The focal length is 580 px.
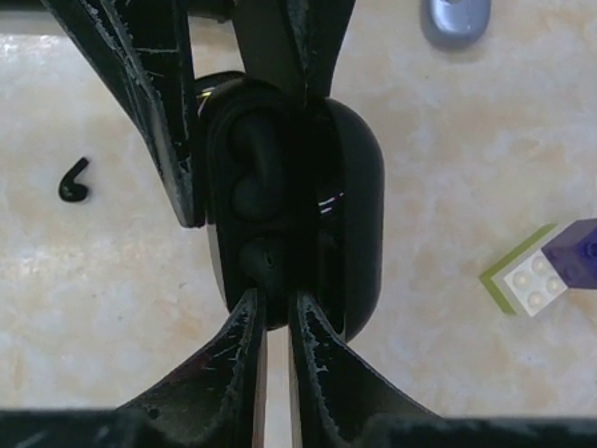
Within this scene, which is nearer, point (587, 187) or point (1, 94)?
point (1, 94)

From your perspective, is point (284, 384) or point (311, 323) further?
point (284, 384)

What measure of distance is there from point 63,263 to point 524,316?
320mm

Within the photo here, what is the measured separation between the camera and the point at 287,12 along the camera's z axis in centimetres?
13.2

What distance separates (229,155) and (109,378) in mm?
295

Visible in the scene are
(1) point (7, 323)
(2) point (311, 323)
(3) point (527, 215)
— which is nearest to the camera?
(2) point (311, 323)

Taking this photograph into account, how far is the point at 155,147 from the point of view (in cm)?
14.6

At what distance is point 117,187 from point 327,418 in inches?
13.33

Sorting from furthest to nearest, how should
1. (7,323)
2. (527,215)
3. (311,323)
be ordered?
(527,215)
(7,323)
(311,323)

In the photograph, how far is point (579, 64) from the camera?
1.408 ft

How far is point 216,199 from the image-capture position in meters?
0.129

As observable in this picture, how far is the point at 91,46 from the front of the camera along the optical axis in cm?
14.5

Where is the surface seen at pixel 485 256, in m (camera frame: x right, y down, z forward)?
(0.133, 0.023, 0.410)

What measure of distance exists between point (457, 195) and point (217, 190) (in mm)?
312

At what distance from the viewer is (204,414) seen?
74mm

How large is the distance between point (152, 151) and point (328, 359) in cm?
8.0

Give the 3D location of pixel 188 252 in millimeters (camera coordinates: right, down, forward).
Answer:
(-74, 19, 387)

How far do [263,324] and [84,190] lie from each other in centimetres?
27.8

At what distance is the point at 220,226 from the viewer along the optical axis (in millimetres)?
132

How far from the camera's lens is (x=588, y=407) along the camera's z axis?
411 mm

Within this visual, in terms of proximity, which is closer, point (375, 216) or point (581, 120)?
point (375, 216)

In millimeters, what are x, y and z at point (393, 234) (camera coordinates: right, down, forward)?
(66, 7, 404)

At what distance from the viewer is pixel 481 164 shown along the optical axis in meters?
0.415
